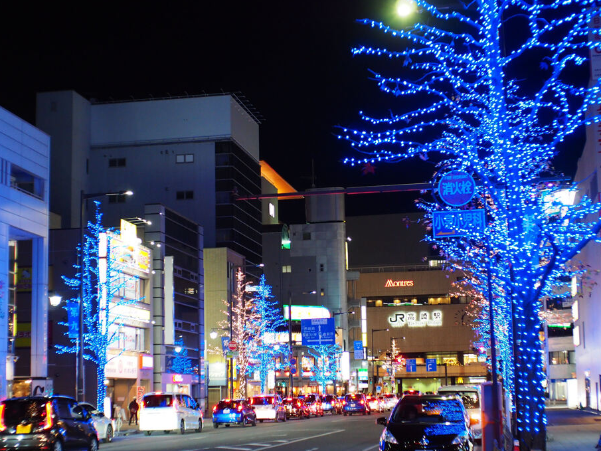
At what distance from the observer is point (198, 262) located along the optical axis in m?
68.5

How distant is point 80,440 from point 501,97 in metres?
16.1

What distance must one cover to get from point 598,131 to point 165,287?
3182 centimetres

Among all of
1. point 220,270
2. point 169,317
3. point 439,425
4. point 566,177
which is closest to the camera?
point 439,425

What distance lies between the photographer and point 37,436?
22.4 meters

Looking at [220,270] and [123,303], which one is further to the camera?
[220,270]

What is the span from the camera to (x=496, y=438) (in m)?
15.9

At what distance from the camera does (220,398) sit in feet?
245

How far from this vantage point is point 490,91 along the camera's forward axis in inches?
576

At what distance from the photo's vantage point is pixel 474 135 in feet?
49.5

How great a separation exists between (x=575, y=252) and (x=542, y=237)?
2.80 feet

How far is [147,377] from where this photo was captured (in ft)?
188

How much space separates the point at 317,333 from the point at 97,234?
2563 cm

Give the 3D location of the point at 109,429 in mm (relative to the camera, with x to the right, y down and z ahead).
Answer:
(-7623, 8154, 32733)

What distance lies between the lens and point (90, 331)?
45426mm

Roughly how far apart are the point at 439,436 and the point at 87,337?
29392mm

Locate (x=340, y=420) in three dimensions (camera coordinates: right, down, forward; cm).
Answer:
(257, 1257, 5292)

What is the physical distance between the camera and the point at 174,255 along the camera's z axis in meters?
62.6

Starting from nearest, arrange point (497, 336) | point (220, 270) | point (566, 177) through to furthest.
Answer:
1. point (566, 177)
2. point (497, 336)
3. point (220, 270)

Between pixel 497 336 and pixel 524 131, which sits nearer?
pixel 524 131

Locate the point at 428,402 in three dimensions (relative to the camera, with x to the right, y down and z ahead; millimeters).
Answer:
(2842, 3954, 18353)

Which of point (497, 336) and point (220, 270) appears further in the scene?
point (220, 270)

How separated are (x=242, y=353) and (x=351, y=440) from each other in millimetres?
39600
